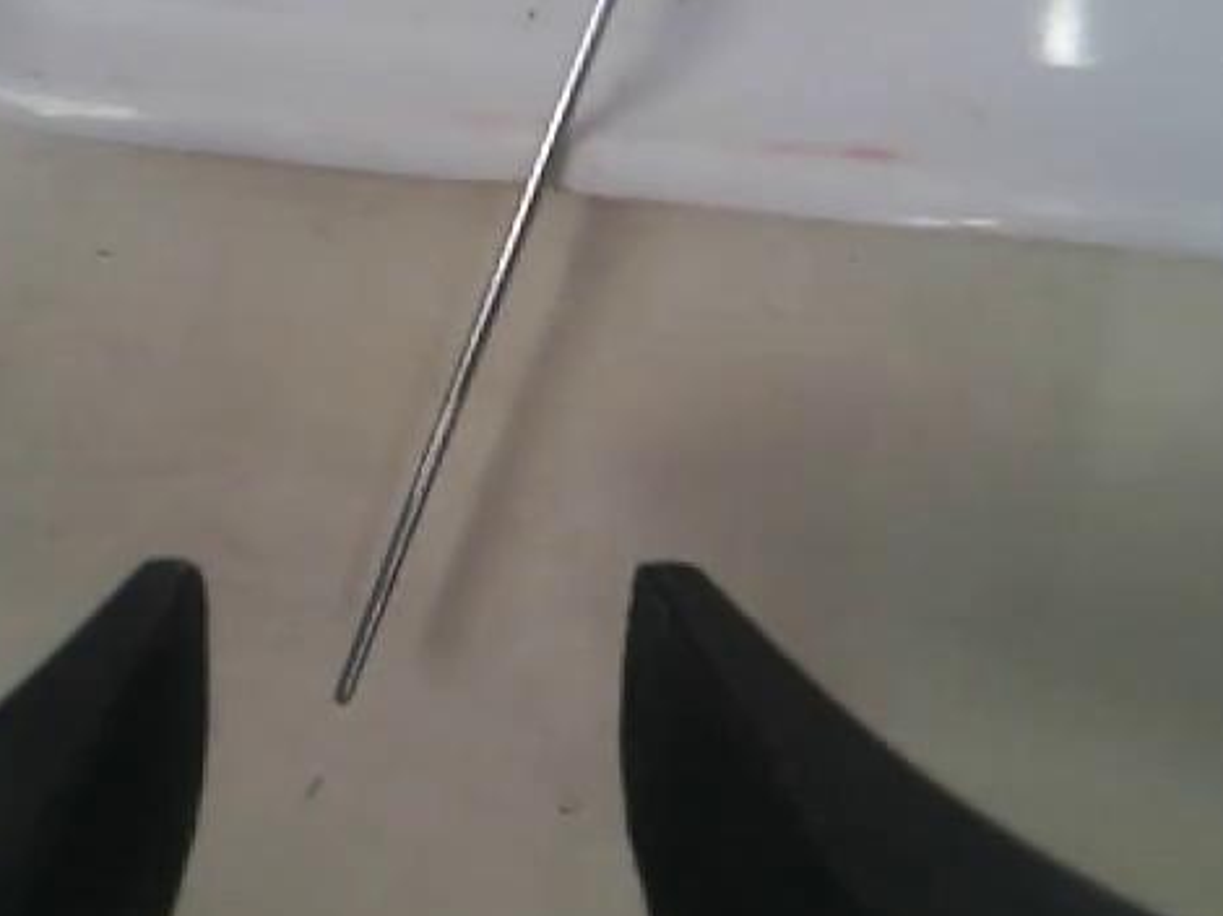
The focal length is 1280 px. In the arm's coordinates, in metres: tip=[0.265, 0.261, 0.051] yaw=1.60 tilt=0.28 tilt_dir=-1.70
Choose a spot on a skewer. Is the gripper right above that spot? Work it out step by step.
Skewer: at (477, 342)
Going straight down, the gripper lands at: (539, 409)
Error right in the picture ≈ -0.010 m
Error up in the picture ≈ 0.009 m
Picture right, in the arm's axes = (cos(yaw), sin(yaw)) = (cos(1.60), sin(1.60)) = (-0.029, 1.000)
Picture up, in the arm's axes = (-sin(yaw), cos(yaw)) = (-1.000, -0.029)
Move = error right × picture right + error up × picture up = -0.010 × (-0.029, 1.000) + 0.009 × (-1.000, -0.029) = (-0.009, -0.010) m
Target = tip + move = (0.265, 0.261) + (-0.009, -0.010) = (0.256, 0.251) m
Distance to move = √((-0.009)² + (-0.010)²) = 0.013 m
Lined up (within 0.02 m)? 0.013 < 0.02, so yes
